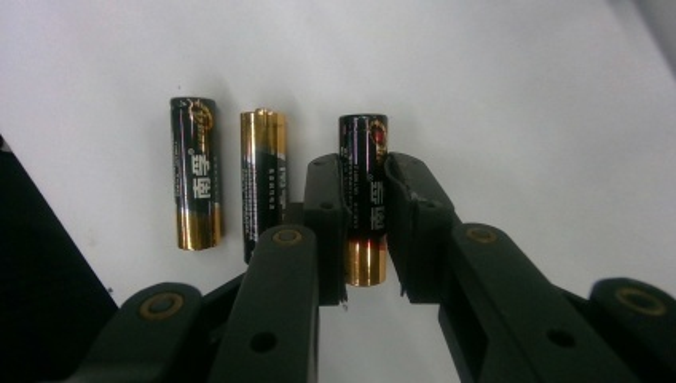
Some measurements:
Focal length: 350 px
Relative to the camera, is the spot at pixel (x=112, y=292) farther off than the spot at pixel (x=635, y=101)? Yes
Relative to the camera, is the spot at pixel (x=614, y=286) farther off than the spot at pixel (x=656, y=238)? No
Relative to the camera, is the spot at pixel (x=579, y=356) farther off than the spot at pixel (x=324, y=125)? No
